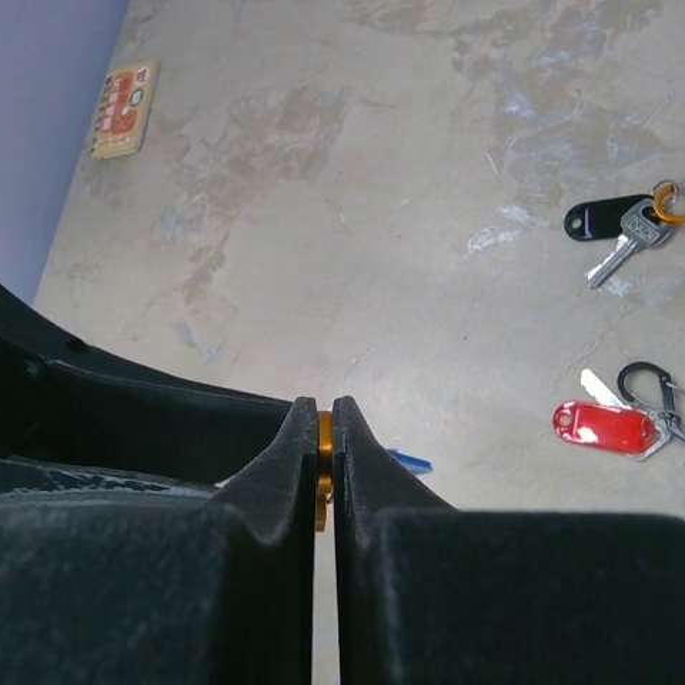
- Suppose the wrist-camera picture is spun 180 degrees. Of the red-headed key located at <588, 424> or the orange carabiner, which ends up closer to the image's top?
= the red-headed key
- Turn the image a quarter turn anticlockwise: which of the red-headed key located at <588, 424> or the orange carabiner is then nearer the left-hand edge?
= the orange carabiner
